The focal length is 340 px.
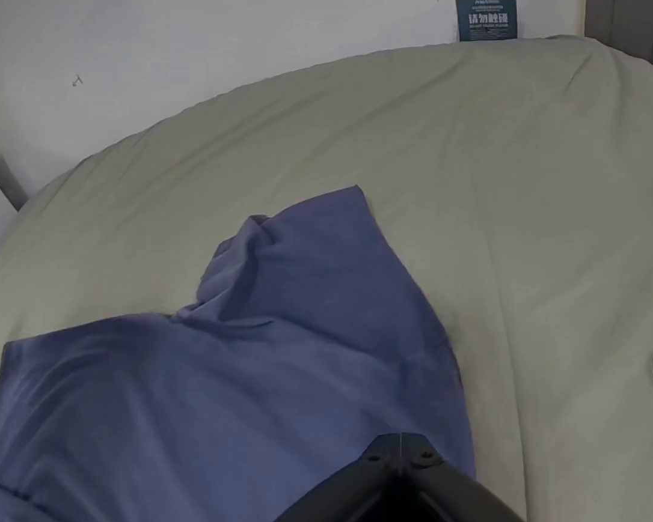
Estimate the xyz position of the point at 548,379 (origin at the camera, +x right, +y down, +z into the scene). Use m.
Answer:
(0.134, 0.073, 0.169)

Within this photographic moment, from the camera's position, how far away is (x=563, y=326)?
18.6cm

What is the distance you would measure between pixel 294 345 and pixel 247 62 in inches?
37.05

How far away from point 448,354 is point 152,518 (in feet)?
0.82

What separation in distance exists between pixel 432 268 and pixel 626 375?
162 millimetres

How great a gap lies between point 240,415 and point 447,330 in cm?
15.6

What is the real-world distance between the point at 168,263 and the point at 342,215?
20.2 centimetres

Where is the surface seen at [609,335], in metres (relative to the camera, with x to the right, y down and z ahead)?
(0.187, 0.047, 0.169)

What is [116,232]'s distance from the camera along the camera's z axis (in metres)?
0.47

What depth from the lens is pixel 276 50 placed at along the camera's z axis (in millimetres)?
870

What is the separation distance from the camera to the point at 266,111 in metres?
0.60

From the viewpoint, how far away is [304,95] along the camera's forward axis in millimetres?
601

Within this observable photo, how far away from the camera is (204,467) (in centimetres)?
20.4

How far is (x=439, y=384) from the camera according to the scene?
190 millimetres

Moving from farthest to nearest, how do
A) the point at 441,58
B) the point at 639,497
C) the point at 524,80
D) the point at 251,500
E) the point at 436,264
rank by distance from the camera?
the point at 441,58 > the point at 524,80 > the point at 436,264 > the point at 251,500 > the point at 639,497

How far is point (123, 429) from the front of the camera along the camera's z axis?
242mm

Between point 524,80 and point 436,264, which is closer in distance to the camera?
point 436,264

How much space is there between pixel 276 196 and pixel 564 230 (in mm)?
293

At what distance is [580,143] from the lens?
0.969 feet

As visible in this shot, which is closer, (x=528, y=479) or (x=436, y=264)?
(x=528, y=479)

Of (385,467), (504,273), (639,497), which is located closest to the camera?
(385,467)

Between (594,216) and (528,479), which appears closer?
(528,479)

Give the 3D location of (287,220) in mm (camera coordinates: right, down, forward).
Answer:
(-38, -39, 331)
